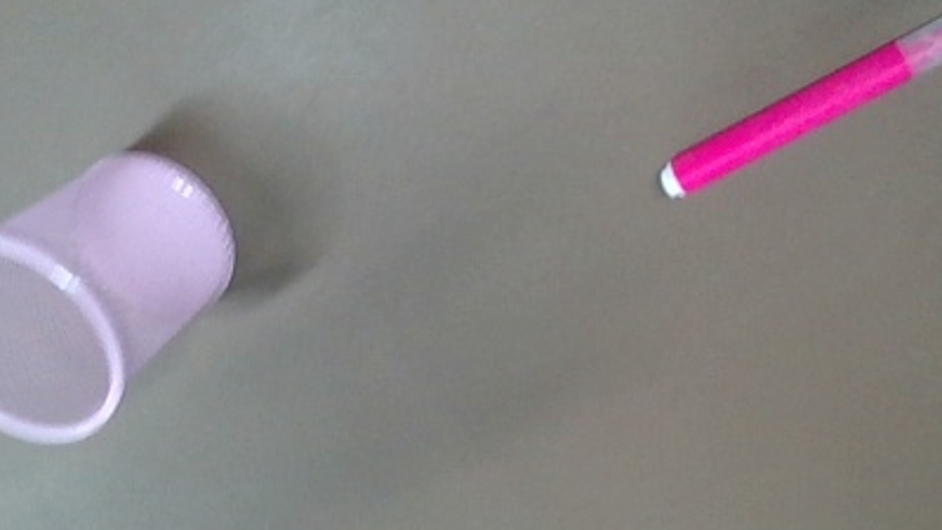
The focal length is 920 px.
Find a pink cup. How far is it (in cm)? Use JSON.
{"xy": [36, 314], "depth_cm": 40.3}
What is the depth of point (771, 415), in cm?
40.8
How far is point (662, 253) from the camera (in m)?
0.383
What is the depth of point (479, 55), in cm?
36.1
